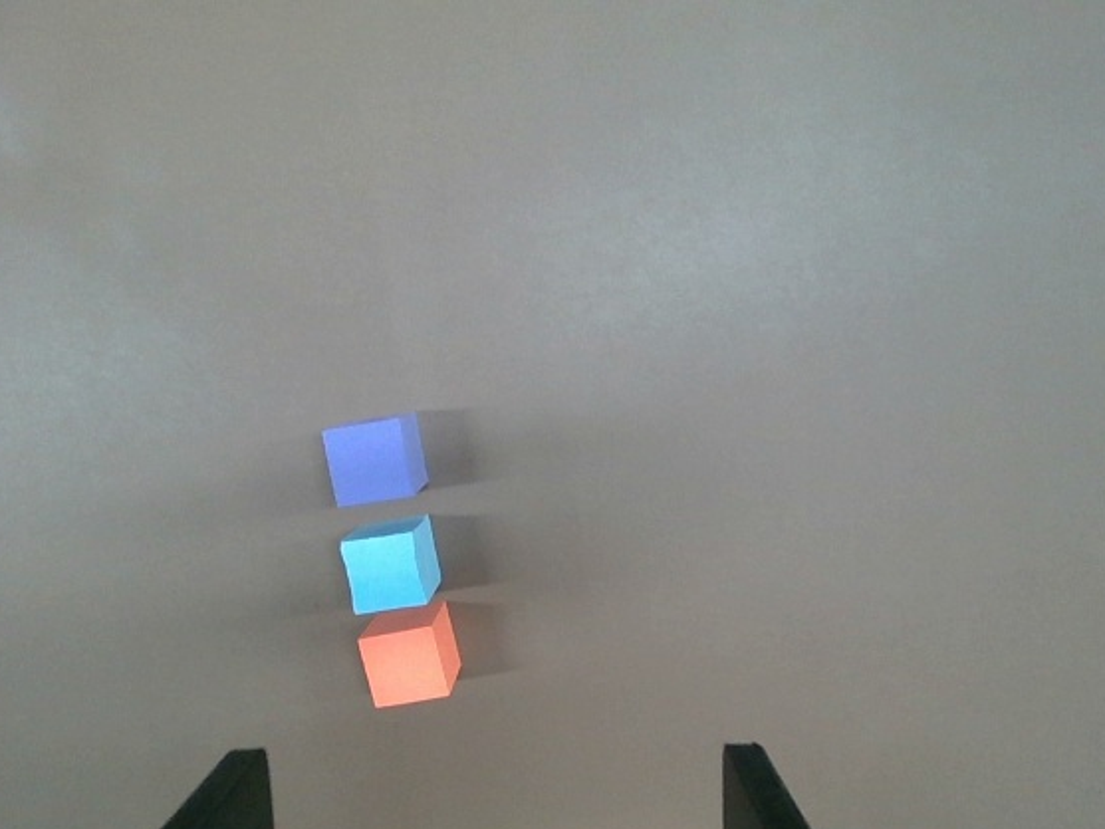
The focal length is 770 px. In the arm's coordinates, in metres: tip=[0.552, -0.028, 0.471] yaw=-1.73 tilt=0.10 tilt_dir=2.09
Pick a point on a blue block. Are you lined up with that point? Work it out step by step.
Blue block: pixel (373, 455)
Going straight down, the gripper lands at: (573, 449)
Offset right in the image ≈ -0.146 m
Offset up in the image ≈ 0.006 m
Image right, in the arm's axes = (cos(yaw), sin(yaw)) = (cos(-1.73), sin(-1.73)) = (-0.159, -0.987)
Image up, in the arm's axes = (-sin(yaw), cos(yaw)) = (0.987, -0.159)
Move = offset right × image right + offset up × image up = -0.146 × (-0.159, -0.987) + 0.006 × (0.987, -0.159) = (0.029, 0.143) m
New position = tip + move = (0.552, -0.028) + (0.029, 0.143) = (0.581, 0.115) m
Length of the move = √(0.029² + 0.143²) = 0.146 m
Lined up (within 0.02 m)? 0.146 ≥ 0.02, so no
